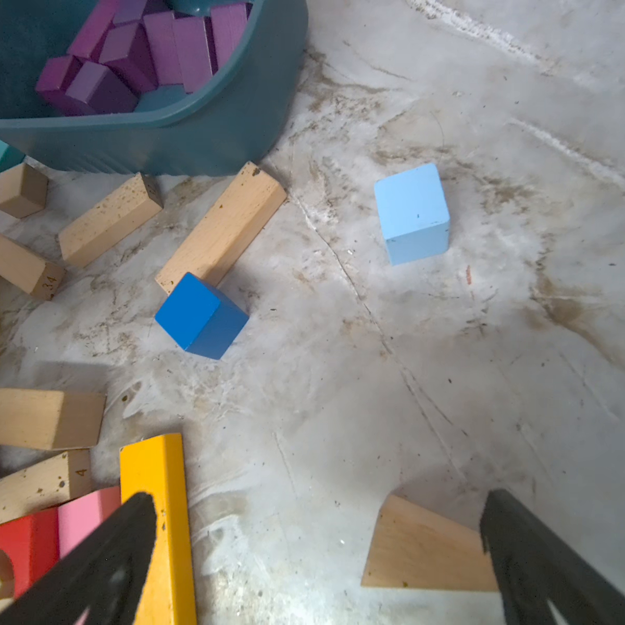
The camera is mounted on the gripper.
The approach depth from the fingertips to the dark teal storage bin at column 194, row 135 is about 6 in.
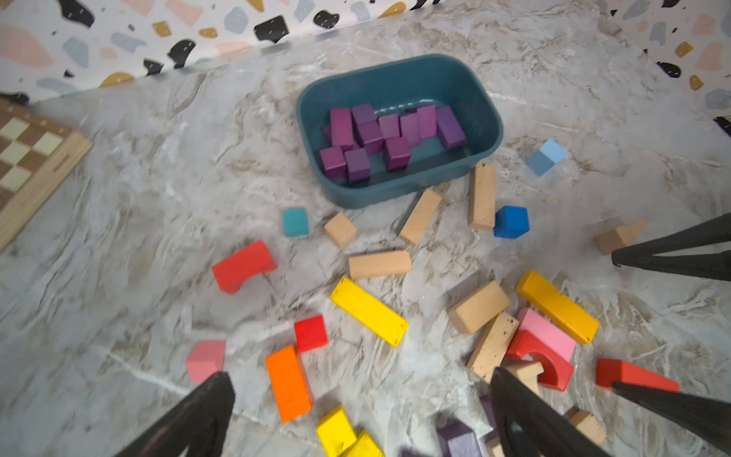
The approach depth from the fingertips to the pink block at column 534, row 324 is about 6 in.
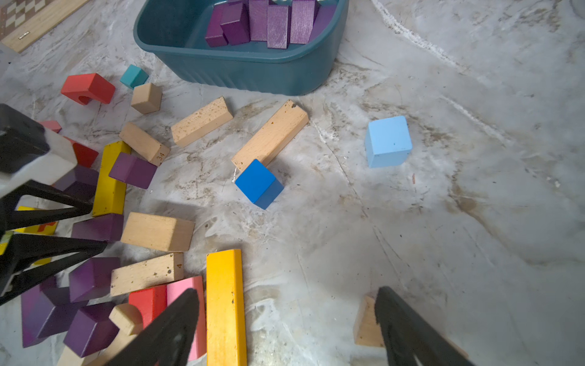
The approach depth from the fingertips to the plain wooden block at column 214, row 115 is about 7 in.
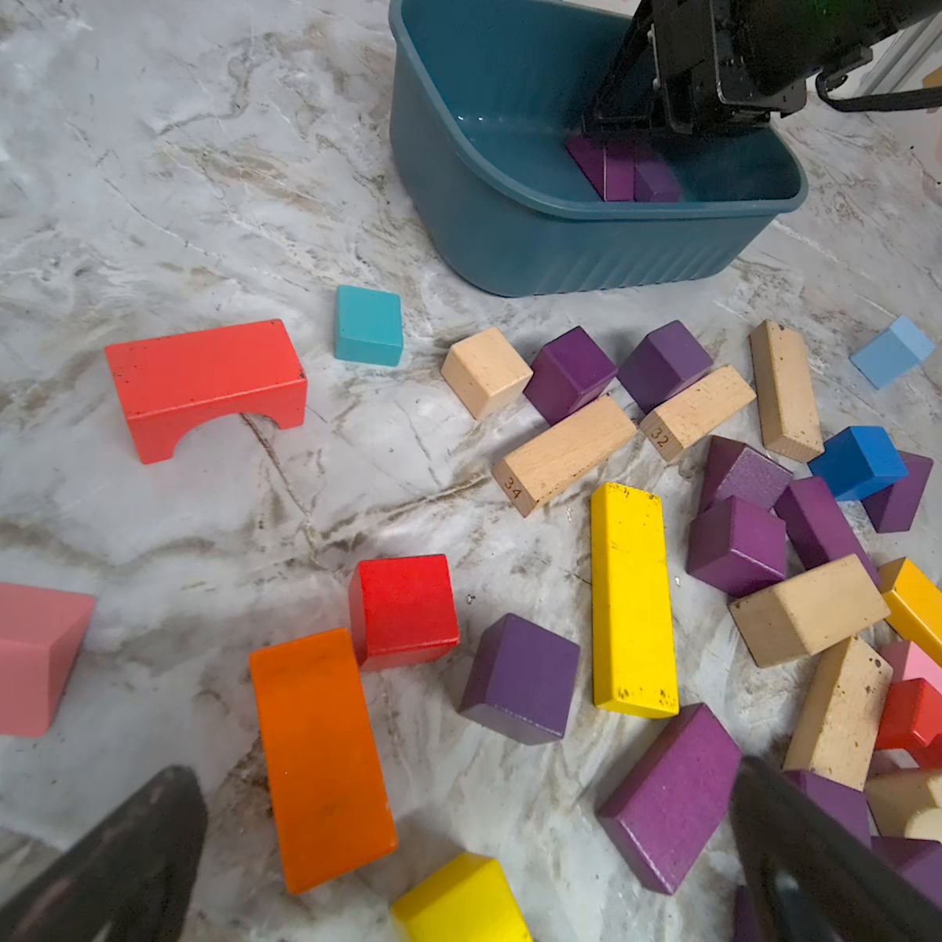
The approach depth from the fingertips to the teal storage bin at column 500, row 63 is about 13 in.
